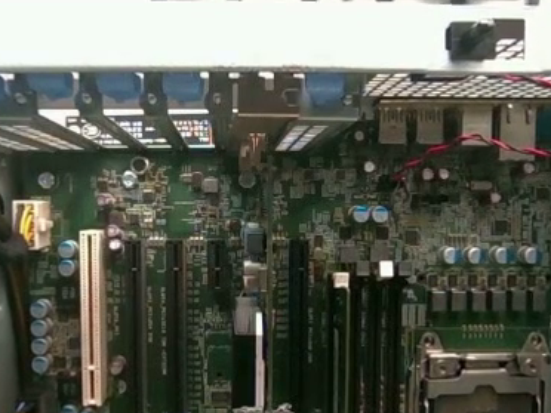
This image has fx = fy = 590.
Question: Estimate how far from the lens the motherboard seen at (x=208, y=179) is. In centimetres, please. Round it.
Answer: Approximately 29 cm

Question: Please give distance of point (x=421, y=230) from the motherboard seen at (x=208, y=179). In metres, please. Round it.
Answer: Approximately 0.11 m

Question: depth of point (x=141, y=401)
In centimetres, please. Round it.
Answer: Approximately 28 cm

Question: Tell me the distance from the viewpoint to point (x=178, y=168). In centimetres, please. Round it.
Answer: Approximately 29 cm

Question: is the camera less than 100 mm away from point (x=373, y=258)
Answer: No

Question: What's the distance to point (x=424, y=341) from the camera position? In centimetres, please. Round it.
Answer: Approximately 30 cm

